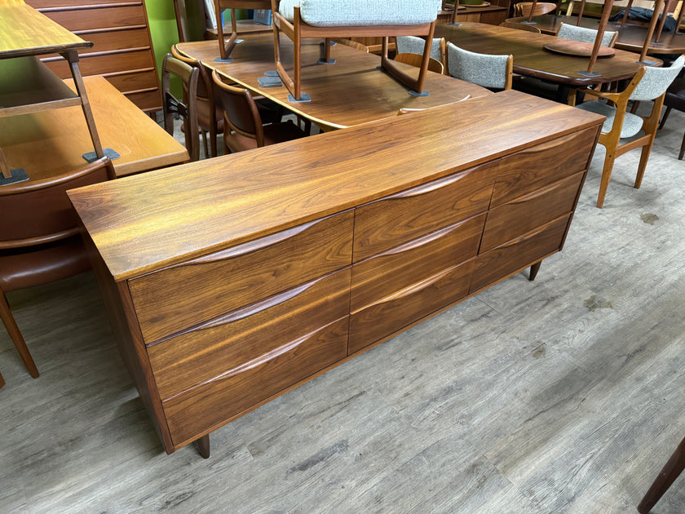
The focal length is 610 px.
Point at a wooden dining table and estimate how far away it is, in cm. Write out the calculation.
Position in the image: (329, 83)
Endpoints: (177, 46), (490, 93)
Apparent span = √((490 - 177)² + (93 - 46)²) = 317 px
Actual span ≈ 147.7 cm
Depth = focal length · actual span / apparent span = 610 · 147.7 / 317 = 284.2 cm
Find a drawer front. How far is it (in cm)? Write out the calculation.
Position in the image: (240, 276)
Endpoints: (137, 313), (351, 235)
Apparent span = √((351 - 137)² + (313 - 235)²) = 228 px
Actual span ≈ 63.8 cm
Depth = focal length · actual span / apparent span = 610 · 63.8 / 228 = 170.7 cm
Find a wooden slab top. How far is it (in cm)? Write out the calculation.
Position in the image: (306, 180)
Endpoints: (90, 233), (595, 115)
Apparent span = √((595 - 90)² + (233 - 115)²) = 519 px
Actual span ≈ 160.9 cm
Depth = focal length · actual span / apparent span = 610 · 160.9 / 519 = 189.1 cm
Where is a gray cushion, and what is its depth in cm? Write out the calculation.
Position in the image: (611, 114)
Endpoints: (581, 104), (640, 130)
Apparent span = √((640 - 581)² + (130 - 104)²) = 64 px
Actual span ≈ 37.9 cm
Depth = focal length · actual span / apparent span = 610 · 37.9 / 64 = 361.2 cm
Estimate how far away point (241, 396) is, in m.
1.994
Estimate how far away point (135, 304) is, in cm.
157.5
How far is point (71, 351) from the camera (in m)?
2.473
